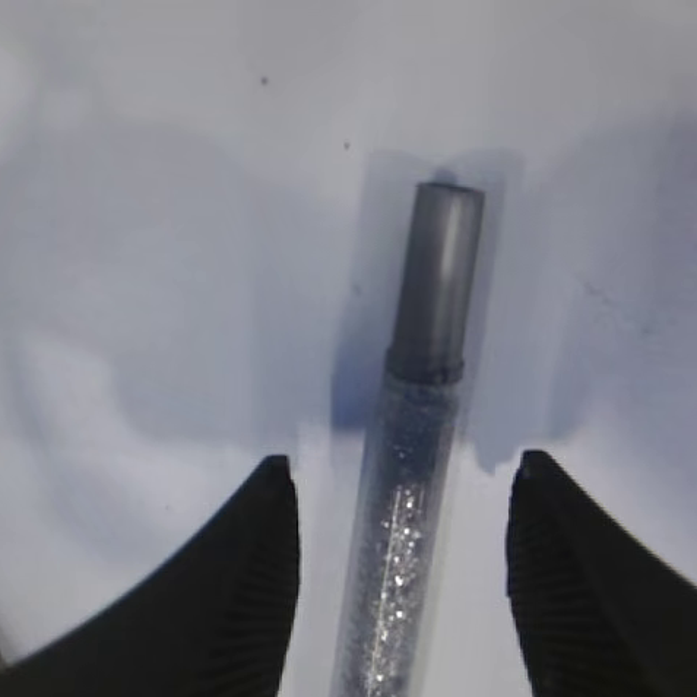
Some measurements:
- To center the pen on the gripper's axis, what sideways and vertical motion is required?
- 0.2 cm to the right and 0.7 cm down, then it's aligned.
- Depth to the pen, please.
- 12.9 cm.
